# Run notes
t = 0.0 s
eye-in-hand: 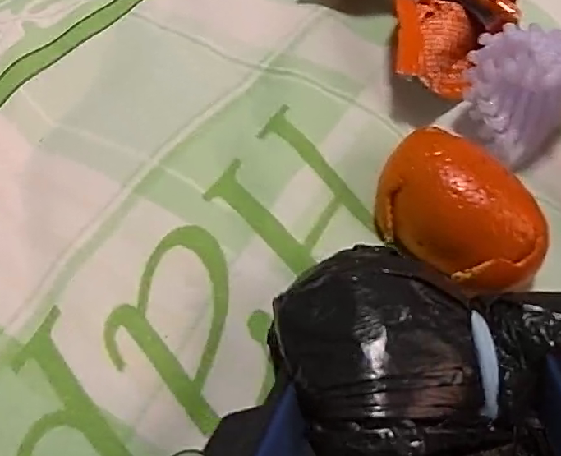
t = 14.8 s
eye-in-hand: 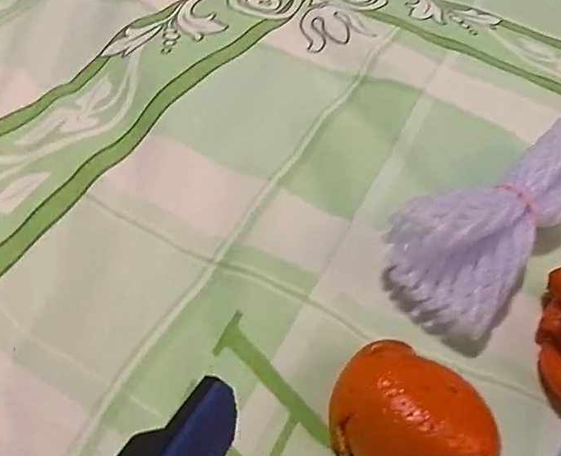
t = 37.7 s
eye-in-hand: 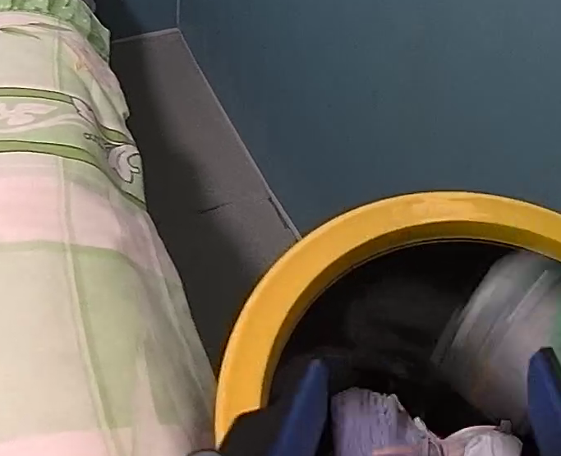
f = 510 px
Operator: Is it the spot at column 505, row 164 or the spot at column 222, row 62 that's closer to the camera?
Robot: the spot at column 505, row 164
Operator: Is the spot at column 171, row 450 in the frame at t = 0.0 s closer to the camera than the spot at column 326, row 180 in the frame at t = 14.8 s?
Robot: yes
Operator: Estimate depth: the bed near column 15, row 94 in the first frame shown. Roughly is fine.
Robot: approximately 0.19 meters
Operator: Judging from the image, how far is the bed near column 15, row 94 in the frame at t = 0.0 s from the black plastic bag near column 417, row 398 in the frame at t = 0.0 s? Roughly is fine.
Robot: approximately 0.19 meters
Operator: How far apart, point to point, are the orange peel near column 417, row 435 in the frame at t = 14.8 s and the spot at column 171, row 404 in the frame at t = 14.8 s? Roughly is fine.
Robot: approximately 0.09 meters
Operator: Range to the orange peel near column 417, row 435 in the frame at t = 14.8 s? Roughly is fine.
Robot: approximately 0.14 meters
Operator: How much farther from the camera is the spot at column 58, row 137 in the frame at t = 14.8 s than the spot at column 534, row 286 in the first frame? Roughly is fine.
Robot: 0.11 meters
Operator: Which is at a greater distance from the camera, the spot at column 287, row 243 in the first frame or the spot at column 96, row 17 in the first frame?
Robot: the spot at column 96, row 17 in the first frame
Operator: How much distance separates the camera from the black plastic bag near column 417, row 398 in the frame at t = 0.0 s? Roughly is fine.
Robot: approximately 0.09 meters
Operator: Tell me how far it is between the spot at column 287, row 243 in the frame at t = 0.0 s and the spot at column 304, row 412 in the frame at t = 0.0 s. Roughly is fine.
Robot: approximately 0.06 meters
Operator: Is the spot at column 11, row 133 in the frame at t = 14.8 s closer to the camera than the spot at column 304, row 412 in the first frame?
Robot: no
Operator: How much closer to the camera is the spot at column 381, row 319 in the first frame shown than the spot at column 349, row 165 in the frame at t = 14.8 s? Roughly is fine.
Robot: 0.16 meters
